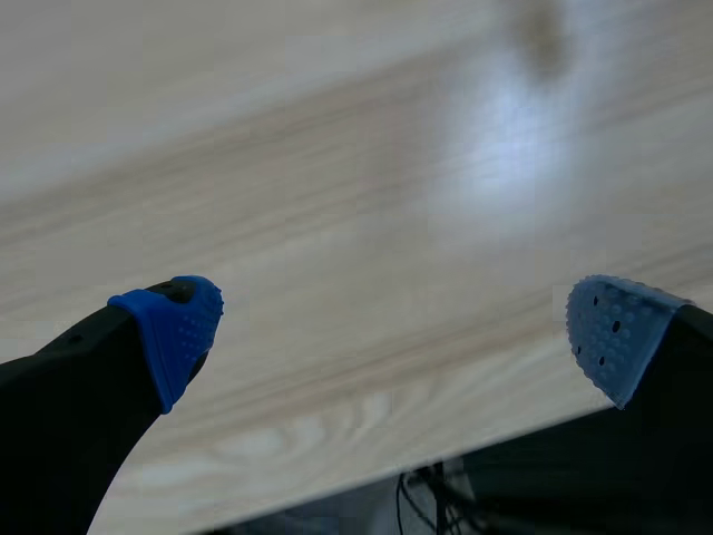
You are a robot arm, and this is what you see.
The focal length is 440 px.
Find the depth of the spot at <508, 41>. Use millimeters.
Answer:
I'd estimate 234 mm.
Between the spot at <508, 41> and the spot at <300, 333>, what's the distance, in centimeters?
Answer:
Around 19 cm.
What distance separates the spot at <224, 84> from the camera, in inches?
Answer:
Around 10 in.
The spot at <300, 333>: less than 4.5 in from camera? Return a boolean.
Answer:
False
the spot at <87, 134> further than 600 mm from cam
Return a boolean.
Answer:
False
